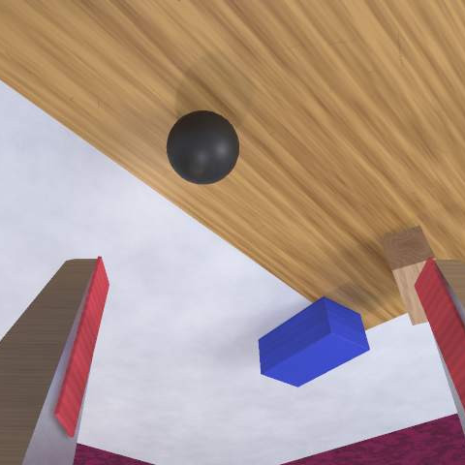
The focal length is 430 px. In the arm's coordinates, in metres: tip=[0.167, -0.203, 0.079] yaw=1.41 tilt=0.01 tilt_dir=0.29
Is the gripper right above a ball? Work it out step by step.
Ball: at (202, 147)
Spot straight below the gripper: (240, 44)
Offset right in the picture ≈ -0.017 m
Offset up in the picture ≈ -0.033 m
Picture right, in the arm's axes = (cos(yaw), sin(yaw)) = (cos(1.41), sin(1.41)) = (0.160, 0.987)
Picture up, in the arm's axes = (-sin(yaw), cos(yaw)) = (-0.987, 0.160)
Move = offset right · picture right + offset up · picture up = -0.017 · (0.160, 0.987) + (-0.033) · (-0.987, 0.160) = (0.030, -0.022) m
Target = tip + move = (0.167, -0.203) + (0.030, -0.022) = (0.197, -0.225) m
Length of the move = √(0.030² + (-0.022)²) = 0.037 m
Lined up (within 0.02 m)? 0.037 ≥ 0.02, so no
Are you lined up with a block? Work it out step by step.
Block: at (408, 266)
Spot straight below the gripper: (240, 44)
Offset right in the picture ≈ 0.106 m
Offset up in the picture ≈ -0.125 m
Picture right, in the arm's axes = (cos(yaw), sin(yaw)) = (cos(1.41), sin(1.41)) = (0.160, 0.987)
Picture up, in the arm's axes = (-sin(yaw), cos(yaw)) = (-0.987, 0.160)
Move = offset right · picture right + offset up · picture up = 0.106 · (0.160, 0.987) + (-0.125) · (-0.987, 0.160) = (0.140, 0.085) m
Target = tip + move = (0.167, -0.203) + (0.140, 0.085) = (0.307, -0.118) m
Length of the move = √(0.140² + 0.085²) = 0.164 m
Lined up (within 0.02 m)? 0.164 ≥ 0.02, so no
